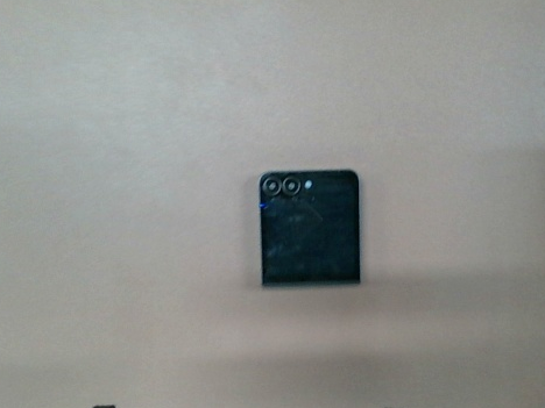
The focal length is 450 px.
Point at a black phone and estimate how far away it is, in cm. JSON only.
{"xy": [310, 219], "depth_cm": 32.9}
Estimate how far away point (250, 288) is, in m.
0.340
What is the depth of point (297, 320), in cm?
34.4
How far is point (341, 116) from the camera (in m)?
0.323
